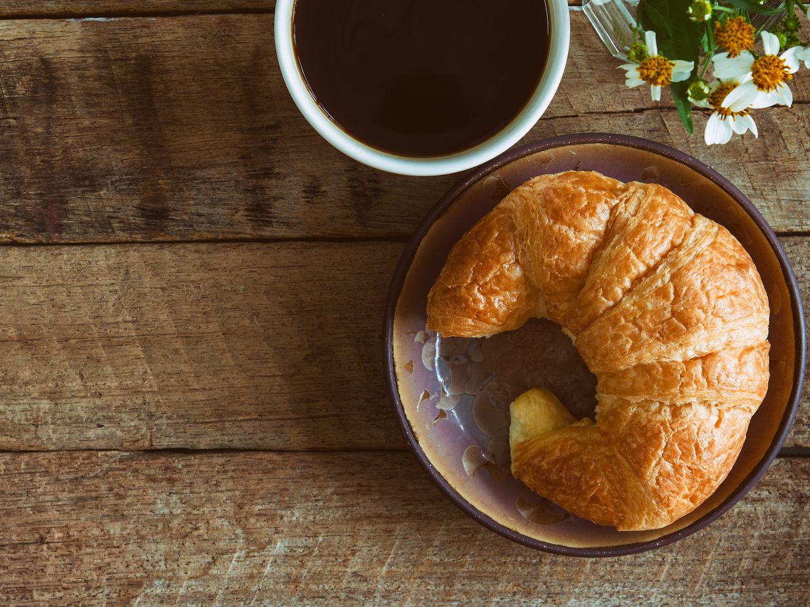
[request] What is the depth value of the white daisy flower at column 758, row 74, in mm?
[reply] 348 mm.
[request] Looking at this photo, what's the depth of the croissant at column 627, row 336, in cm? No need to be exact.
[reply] 38 cm.
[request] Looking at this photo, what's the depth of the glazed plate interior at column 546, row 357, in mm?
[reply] 425 mm.
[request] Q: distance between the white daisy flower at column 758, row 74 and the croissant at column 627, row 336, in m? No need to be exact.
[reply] 0.09 m.
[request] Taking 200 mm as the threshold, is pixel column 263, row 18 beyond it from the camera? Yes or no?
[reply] Yes.
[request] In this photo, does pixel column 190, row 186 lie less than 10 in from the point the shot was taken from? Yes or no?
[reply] No.
